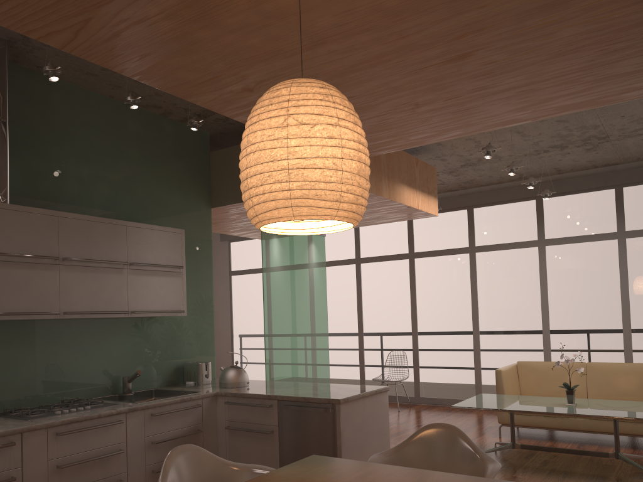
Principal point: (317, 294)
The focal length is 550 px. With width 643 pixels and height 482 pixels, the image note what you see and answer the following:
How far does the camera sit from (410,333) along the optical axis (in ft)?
30.0

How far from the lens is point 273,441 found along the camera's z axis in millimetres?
4221

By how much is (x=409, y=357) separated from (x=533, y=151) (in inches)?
152

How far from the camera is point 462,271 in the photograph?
8.67 m

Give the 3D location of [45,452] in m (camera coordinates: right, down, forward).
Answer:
(-1.64, 0.96, 3.35)

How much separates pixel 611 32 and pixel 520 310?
5.92m

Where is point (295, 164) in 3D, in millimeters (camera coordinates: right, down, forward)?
(-62, -367, 1557)

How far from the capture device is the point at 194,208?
5430 mm

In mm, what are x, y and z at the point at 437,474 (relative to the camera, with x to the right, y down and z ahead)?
(495, 744, 2289)

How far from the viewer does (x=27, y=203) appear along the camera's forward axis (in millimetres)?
4056

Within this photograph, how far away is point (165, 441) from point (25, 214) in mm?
1835

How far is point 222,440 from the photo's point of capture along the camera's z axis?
14.8 ft

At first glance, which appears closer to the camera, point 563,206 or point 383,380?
point 563,206

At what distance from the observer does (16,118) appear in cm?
402

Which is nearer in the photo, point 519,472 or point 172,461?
point 172,461

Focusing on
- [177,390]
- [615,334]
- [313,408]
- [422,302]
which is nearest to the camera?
[313,408]

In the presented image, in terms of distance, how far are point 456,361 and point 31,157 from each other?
663 centimetres

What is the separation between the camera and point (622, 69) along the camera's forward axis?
3.08m

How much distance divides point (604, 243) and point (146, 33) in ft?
22.6

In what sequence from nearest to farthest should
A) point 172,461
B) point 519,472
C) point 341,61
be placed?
1. point 172,461
2. point 341,61
3. point 519,472

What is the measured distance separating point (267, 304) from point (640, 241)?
5004 millimetres

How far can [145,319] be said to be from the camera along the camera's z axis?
4871mm
